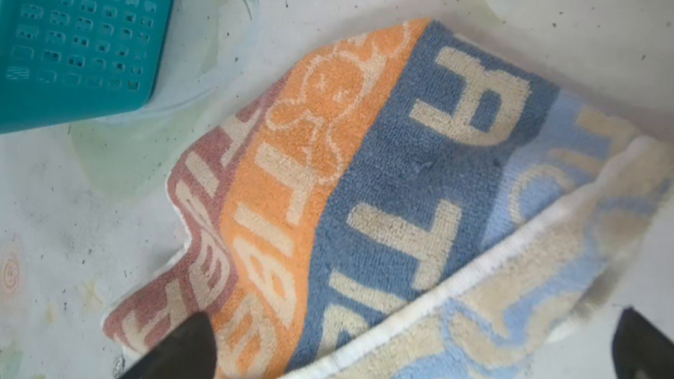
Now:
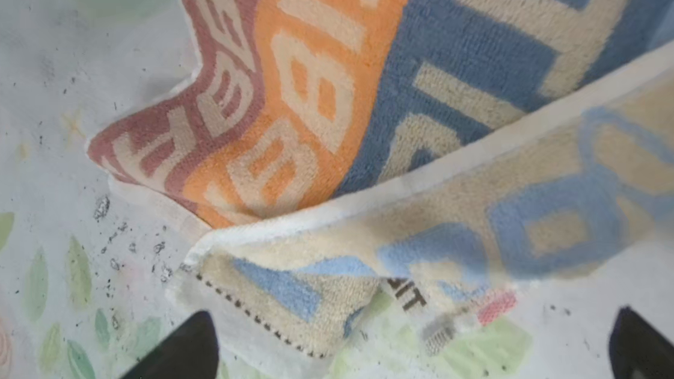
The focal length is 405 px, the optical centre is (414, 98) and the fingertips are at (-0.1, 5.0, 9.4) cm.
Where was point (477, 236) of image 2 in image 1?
out of view
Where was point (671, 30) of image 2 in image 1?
[491, 238]
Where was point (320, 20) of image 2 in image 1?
[263, 231]
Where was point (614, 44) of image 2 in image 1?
[455, 252]
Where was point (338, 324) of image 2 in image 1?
out of view
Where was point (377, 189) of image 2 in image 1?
[314, 366]
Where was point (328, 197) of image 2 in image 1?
[282, 370]
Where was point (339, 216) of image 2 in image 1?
out of view
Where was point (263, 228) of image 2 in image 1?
out of view
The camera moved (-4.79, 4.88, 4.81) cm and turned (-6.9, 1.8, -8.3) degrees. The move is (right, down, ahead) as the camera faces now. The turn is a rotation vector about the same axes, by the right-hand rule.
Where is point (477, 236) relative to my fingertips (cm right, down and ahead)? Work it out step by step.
In image 1: out of view, so can't triangulate
Estimated depth: about 13.2 cm
Right of the camera: about 2.0 cm
Down from the camera: about 4.2 cm
Offset = (right, down, depth) - fingertips = (2.0, 4.2, 13.2) - (-0.1, 5.0, 9.4) = (2.1, -0.8, 3.8) cm
Between the fingers? no
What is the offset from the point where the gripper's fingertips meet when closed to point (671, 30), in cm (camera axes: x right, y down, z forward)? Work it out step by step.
In image 1: (491, 238)
Lens distortion: small
With the camera's turn undone = (491, 238) rotated by (6.9, -1.8, 8.3) degrees = (459, 193)
Parallax in x = 459 - 671 = -212 px
Pixels from centre = 459 - 414 = 45 px
Depth = (focal length * move right - pixels from centre * move ahead) / parallax = (405 * (-4.79) - 45 * 4.81) / (-212) = (-1939.95 - 216.45) / (-212) = -2156.4 / (-212) = 10.2 cm
Right of the camera = (x - centre x) * depth / focal length = (671 - 414) * 10.2 / 405 = 6.5 cm
Down from the camera = (y - centre y) * depth / focal length = (30 - 98) * 10.2 / 405 = -1.7 cm
Offset = (right, down, depth) - fingertips = (6.5, -1.7, 10.2) - (-0.1, 5.0, 9.4) = (6.6, -6.7, 0.8) cm
Between the fingers? no
